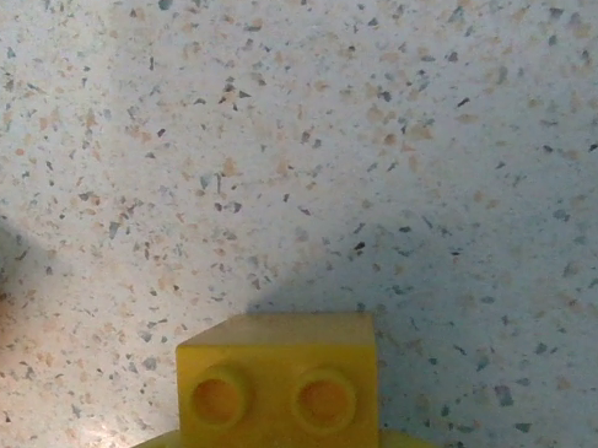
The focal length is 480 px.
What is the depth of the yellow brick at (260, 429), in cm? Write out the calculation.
Physical size ≈ 3.1 cm
Opposite edges: (182, 431), (377, 427)
Size in pixels = √((377 - 182)² + (431 - 427)²) = 195 px
Depth = focal length · physical size / size in pixels = 480 · 3.1 / 195 = 7.6 cm
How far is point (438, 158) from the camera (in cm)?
10.4
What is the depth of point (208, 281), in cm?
11.8
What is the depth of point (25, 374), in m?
0.131
